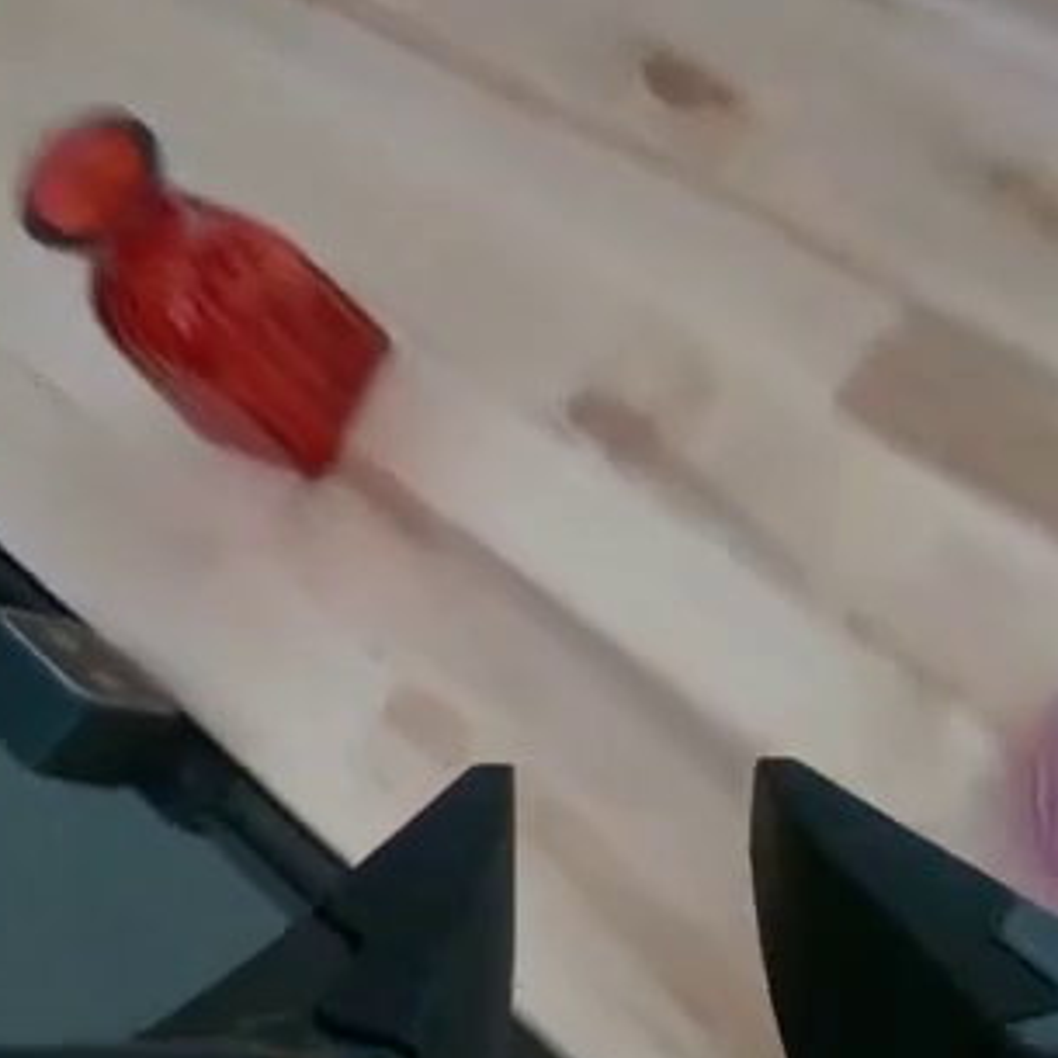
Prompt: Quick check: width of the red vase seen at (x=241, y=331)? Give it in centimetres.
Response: About 5.0 centimetres.

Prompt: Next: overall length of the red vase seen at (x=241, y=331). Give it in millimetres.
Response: About 112 millimetres.

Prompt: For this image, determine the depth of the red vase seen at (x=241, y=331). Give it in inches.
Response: About 11.7 inches.

